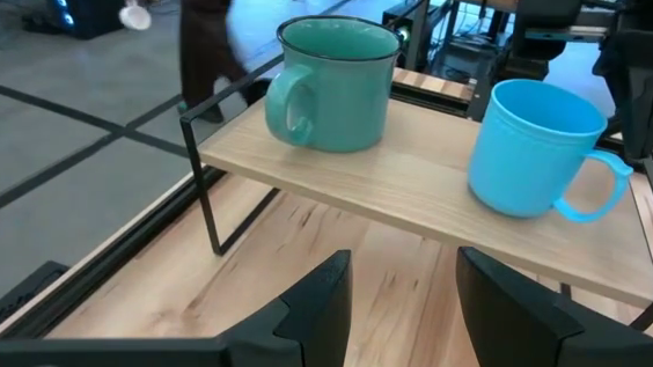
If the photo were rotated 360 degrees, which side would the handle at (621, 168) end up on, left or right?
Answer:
right
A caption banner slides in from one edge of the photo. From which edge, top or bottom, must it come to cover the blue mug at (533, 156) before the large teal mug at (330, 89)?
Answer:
bottom
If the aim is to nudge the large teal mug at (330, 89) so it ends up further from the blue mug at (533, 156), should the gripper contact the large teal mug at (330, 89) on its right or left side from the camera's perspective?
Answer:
right
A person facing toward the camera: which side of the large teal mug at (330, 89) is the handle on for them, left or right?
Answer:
left
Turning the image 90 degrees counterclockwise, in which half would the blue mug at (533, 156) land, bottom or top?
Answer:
top
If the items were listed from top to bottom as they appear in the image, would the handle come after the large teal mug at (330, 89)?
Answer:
yes
